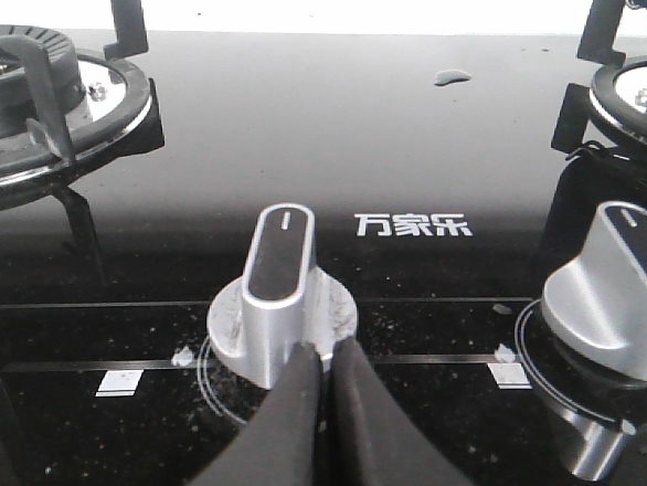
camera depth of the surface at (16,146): 10.3 inches
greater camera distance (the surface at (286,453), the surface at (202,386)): The surface at (202,386)
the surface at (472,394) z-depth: 6.5 inches
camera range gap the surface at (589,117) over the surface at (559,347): 5.9 inches
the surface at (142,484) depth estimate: 5.5 inches
